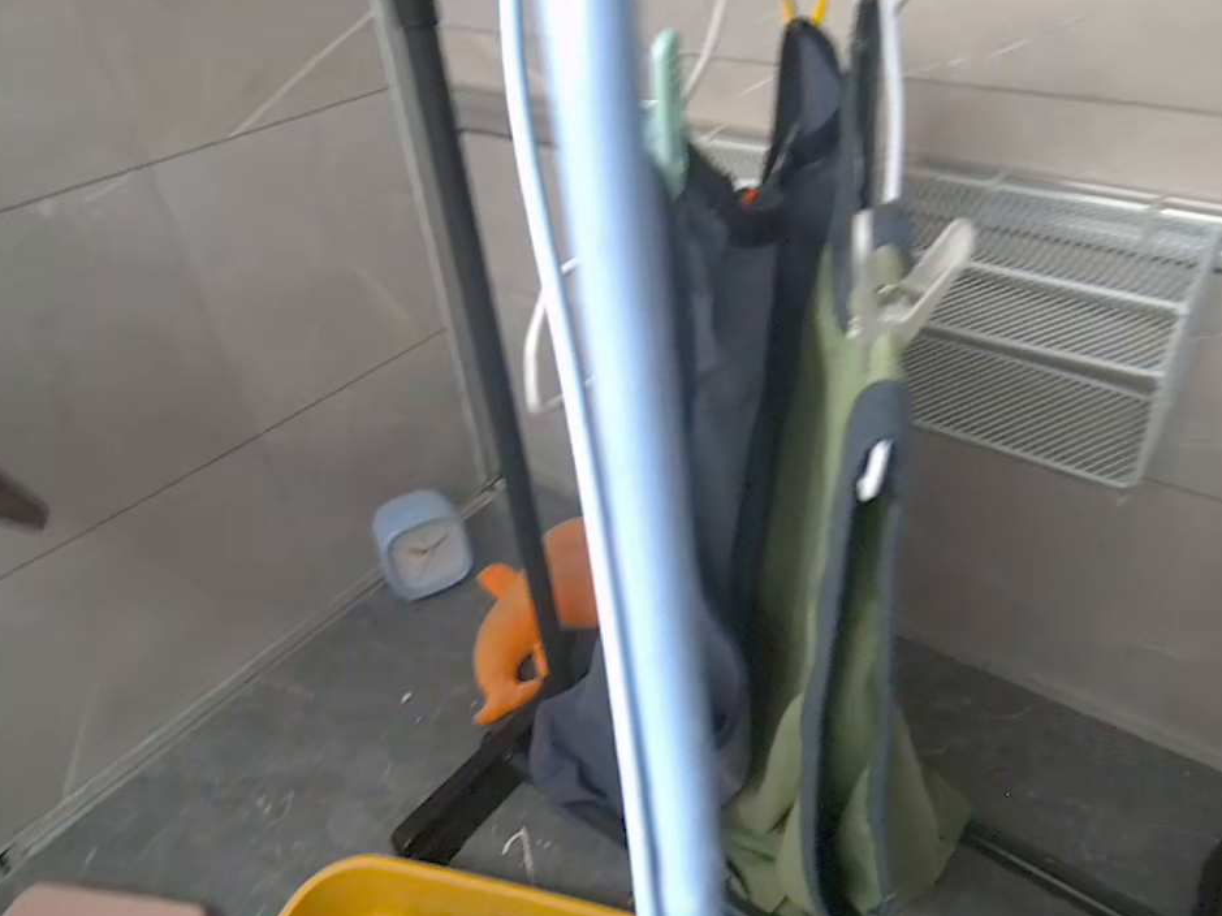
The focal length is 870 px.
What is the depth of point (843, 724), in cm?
37.5
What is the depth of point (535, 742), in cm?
75.2
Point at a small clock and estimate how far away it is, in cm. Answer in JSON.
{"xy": [422, 544], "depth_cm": 93.1}
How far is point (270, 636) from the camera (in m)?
0.973
